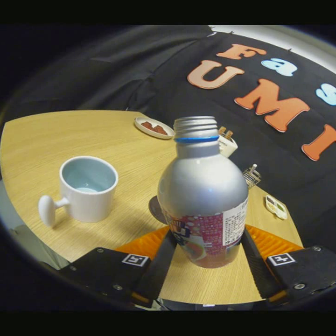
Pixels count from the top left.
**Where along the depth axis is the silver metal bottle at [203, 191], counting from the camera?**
That's 88 mm.

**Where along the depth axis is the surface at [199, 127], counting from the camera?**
That's 92 mm.

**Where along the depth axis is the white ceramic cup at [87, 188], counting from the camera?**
That's 240 mm.

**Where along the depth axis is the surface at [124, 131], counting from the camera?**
That's 592 mm.

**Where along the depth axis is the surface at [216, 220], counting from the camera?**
That's 90 mm.

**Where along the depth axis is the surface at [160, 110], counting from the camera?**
That's 983 mm.

